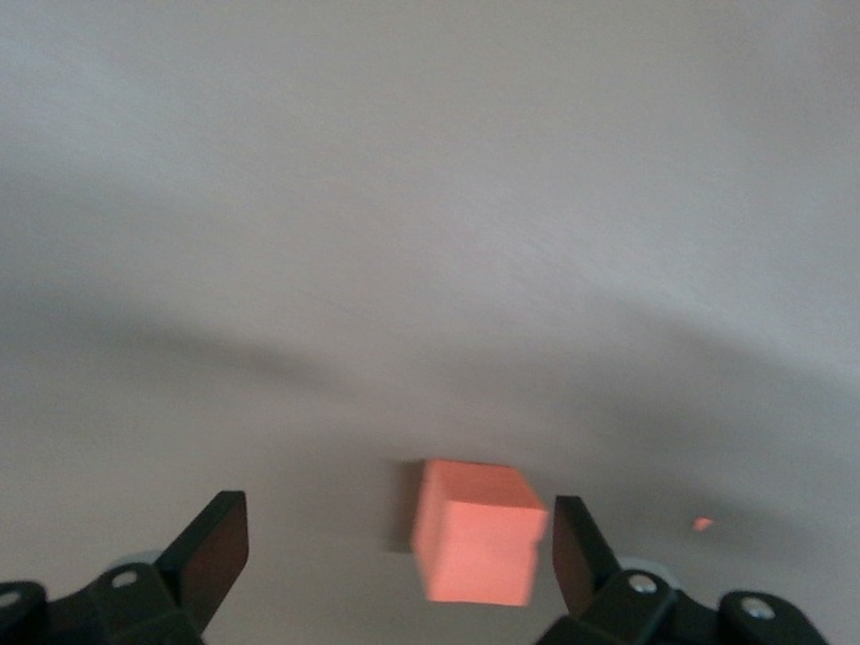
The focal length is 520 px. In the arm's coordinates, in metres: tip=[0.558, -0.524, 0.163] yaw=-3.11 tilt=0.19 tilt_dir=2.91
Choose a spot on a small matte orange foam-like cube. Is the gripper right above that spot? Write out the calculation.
Small matte orange foam-like cube: at (481, 516)
Spot straight below the gripper: (368, 393)
Error right in the image ≈ 0.055 m
Error up in the image ≈ -0.059 m
Image right, in the arm's axes = (cos(yaw), sin(yaw)) = (cos(-3.11), sin(-3.11)) = (-1.000, -0.032)
Image up, in the arm's axes = (-sin(yaw), cos(yaw)) = (0.032, -1.000)
Move = error right · image right + error up · image up = 0.055 · (-1.000, -0.032) + (-0.059) · (0.032, -1.000) = (-0.057, 0.057) m
Target = tip + move = (0.558, -0.524) + (-0.057, 0.057) = (0.501, -0.467) m
Distance to move = √((-0.057)² + 0.057²) = 0.081 m
Lined up (within 0.02 m)? 0.081 ≥ 0.02, so no
